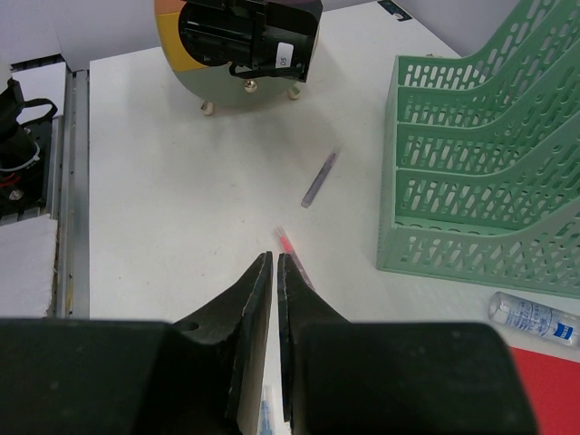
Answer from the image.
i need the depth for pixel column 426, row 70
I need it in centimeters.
54.9 centimeters
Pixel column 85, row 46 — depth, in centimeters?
74.2 centimeters
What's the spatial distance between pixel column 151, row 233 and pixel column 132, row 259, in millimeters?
42 millimeters
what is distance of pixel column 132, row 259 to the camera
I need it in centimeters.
44.3 centimeters
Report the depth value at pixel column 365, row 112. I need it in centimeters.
59.4 centimeters
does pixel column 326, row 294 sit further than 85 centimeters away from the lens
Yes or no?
no
